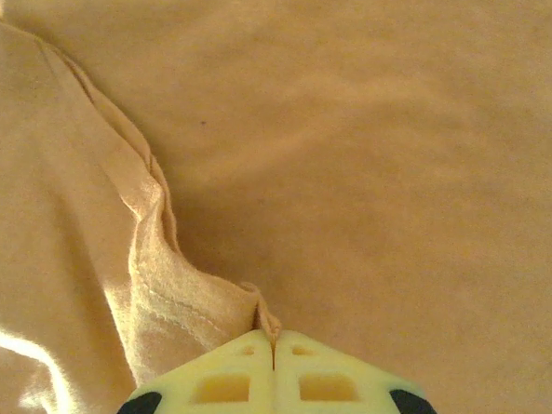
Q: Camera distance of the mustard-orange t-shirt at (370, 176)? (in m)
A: About 0.114 metres
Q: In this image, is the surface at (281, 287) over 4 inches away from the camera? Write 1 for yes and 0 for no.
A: 1
